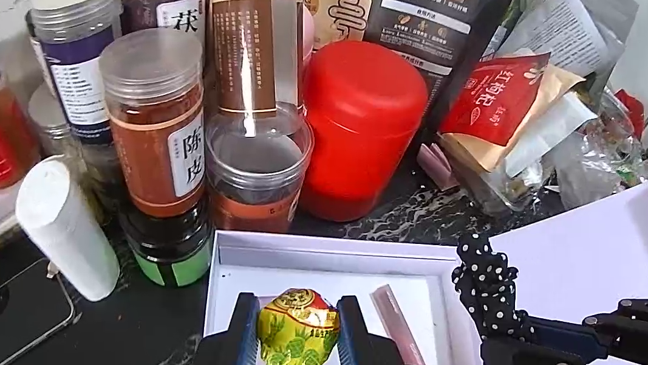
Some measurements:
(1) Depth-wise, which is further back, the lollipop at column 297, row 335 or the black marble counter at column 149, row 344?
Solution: I'd go with the black marble counter.
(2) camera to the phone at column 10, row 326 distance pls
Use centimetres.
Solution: Around 25.1 centimeters.
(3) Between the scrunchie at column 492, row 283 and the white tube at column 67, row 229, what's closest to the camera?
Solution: I'd say the scrunchie.
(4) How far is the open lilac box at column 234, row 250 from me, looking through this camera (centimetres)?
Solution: It's roughly 30.0 centimeters from the lens.
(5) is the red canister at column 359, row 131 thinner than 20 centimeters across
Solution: Yep
